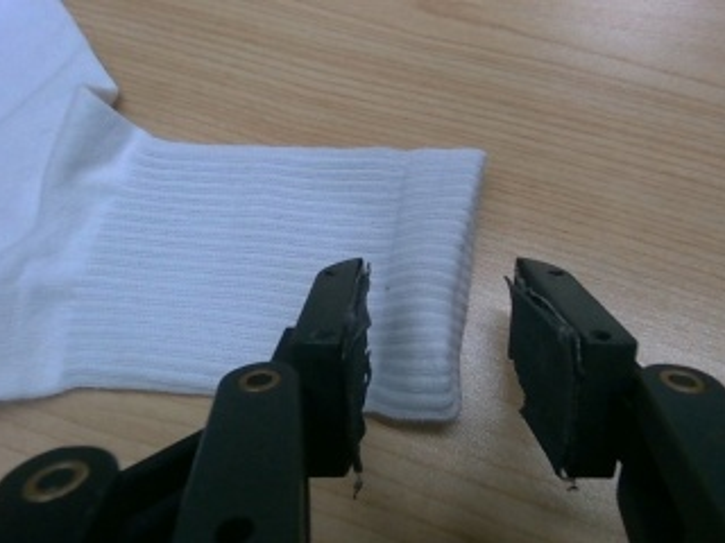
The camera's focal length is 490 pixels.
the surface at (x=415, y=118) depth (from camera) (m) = 0.15
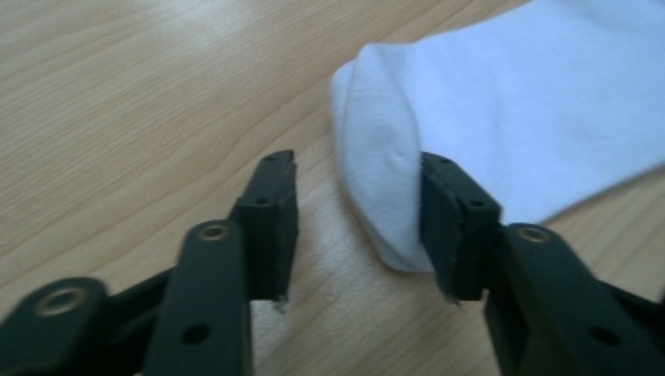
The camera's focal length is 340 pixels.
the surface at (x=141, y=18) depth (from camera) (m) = 0.17
